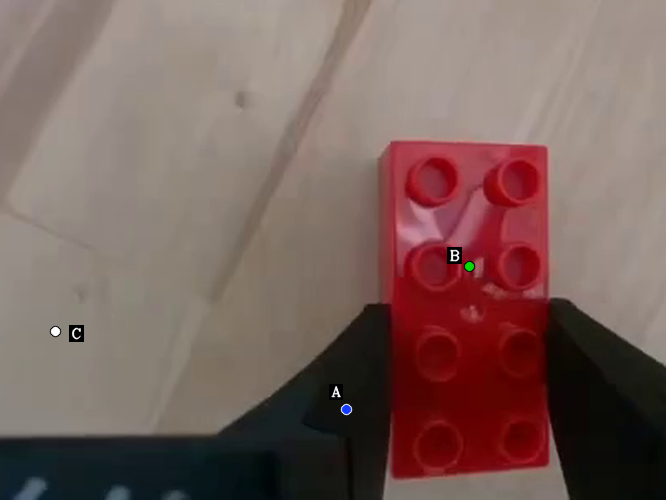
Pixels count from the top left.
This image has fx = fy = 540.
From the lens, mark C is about 12.1 centimeters away.
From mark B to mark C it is 8.7 centimeters.
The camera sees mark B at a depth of 9.9 centimeters.
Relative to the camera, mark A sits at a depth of 6.6 centimeters.
